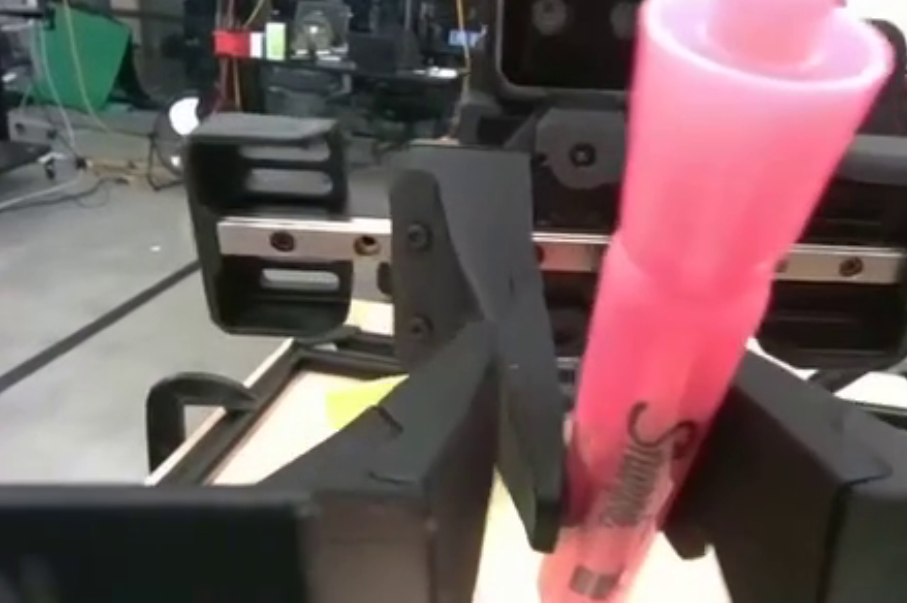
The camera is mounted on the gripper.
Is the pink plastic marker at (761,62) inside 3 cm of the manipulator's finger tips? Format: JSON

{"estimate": false}

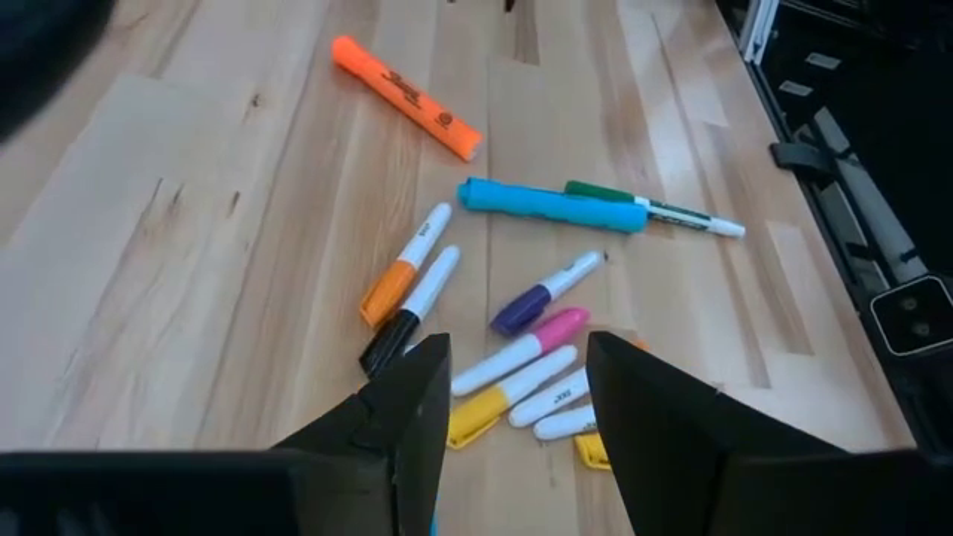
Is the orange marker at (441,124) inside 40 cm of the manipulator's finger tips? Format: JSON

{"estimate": true}

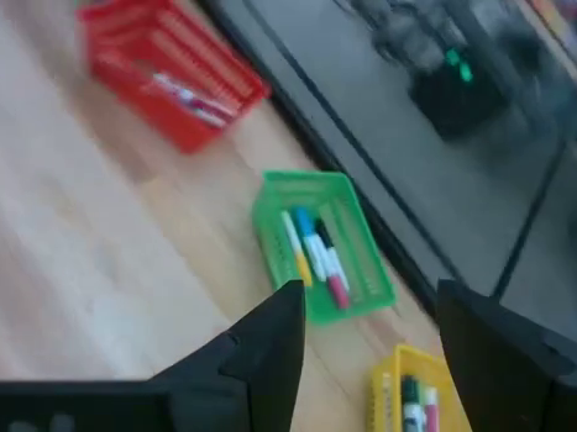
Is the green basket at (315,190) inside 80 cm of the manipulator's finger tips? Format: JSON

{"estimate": true}

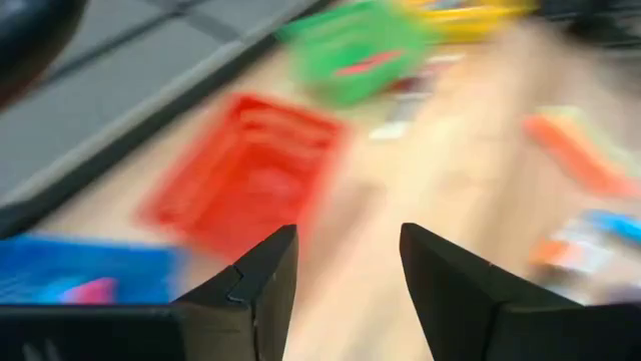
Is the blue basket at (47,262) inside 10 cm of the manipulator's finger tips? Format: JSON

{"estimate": false}

